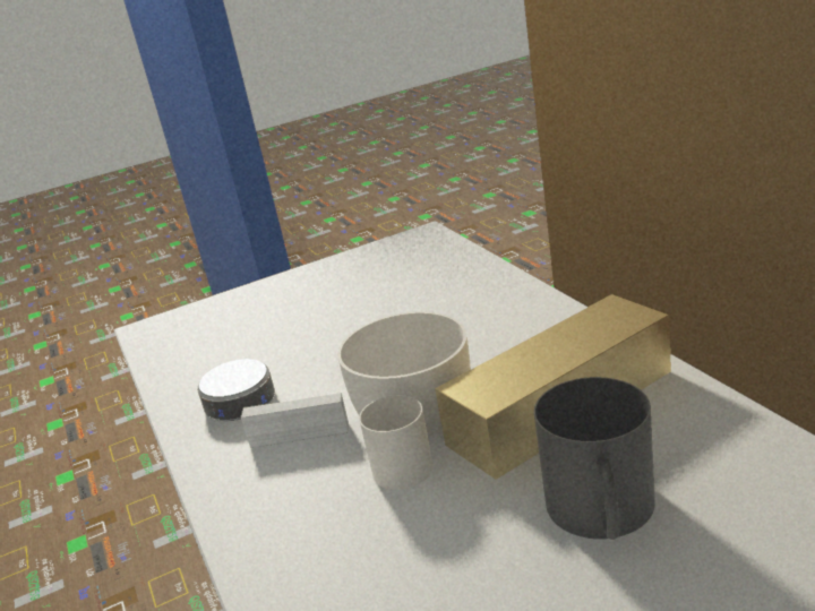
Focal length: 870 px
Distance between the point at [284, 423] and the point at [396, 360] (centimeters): 15.0
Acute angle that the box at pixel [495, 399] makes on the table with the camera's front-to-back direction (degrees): 60
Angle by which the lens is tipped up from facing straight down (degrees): 64
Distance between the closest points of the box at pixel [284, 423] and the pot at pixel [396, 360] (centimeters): 0.7
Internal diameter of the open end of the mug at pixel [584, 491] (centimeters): 9.2
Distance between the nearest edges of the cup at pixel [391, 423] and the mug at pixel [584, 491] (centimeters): 11.7
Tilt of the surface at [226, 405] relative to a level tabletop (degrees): 89
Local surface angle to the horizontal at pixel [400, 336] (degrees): 87
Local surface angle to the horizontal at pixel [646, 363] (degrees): 90
